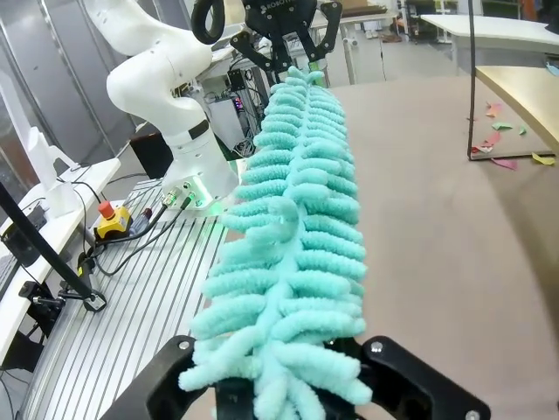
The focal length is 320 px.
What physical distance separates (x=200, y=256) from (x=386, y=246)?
41.8 cm

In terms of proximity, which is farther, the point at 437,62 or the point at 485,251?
the point at 437,62

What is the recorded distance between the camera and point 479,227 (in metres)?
0.353

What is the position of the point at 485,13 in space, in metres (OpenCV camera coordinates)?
(3.468, -3.450, 3.677)

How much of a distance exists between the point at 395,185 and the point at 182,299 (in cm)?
44.3

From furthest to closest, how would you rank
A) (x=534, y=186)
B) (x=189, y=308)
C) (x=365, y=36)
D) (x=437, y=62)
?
1. (x=365, y=36)
2. (x=437, y=62)
3. (x=189, y=308)
4. (x=534, y=186)

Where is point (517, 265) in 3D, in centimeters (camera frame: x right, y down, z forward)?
(28.3, 5.6, 29.6)

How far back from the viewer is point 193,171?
72.1 cm

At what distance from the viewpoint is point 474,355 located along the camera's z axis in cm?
24.6

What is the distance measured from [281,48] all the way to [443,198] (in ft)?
0.973

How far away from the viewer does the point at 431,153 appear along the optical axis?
1.604 feet

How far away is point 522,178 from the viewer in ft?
1.276

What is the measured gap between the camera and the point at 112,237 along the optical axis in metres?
0.768

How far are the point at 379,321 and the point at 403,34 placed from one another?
220.50 inches

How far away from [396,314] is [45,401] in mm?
705

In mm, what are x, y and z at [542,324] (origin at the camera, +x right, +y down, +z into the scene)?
(279, 112, 236)

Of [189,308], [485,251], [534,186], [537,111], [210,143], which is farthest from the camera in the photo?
[210,143]

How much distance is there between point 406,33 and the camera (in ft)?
14.149

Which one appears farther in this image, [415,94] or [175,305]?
[415,94]

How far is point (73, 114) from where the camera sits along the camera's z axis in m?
3.239

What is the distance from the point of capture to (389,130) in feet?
1.871

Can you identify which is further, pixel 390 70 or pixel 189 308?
pixel 390 70

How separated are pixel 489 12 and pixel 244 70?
15.703ft
